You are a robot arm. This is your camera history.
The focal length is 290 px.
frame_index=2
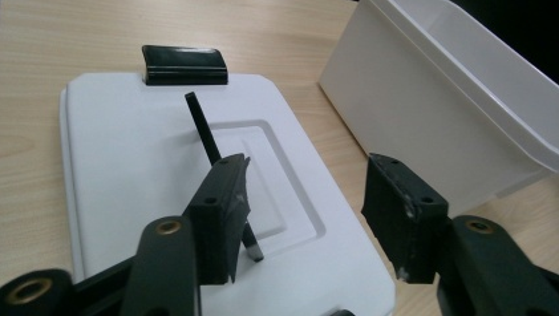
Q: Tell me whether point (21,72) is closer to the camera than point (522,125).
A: no
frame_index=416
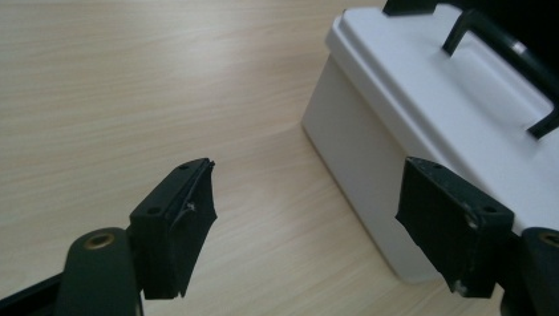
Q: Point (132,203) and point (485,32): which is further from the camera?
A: point (132,203)
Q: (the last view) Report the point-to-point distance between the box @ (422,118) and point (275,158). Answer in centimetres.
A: ~16.4 cm
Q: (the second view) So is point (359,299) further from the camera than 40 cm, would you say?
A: no
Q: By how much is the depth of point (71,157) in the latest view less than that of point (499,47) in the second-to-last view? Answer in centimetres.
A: 6.2 cm
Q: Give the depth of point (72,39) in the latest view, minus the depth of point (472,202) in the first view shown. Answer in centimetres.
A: 10.6 cm
